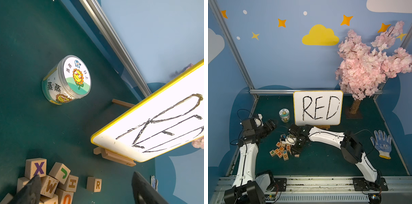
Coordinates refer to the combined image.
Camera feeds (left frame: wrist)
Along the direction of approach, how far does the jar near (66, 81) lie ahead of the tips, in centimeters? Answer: approx. 15.1 centimeters
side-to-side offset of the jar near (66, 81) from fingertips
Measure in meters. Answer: left by 0.036 meters
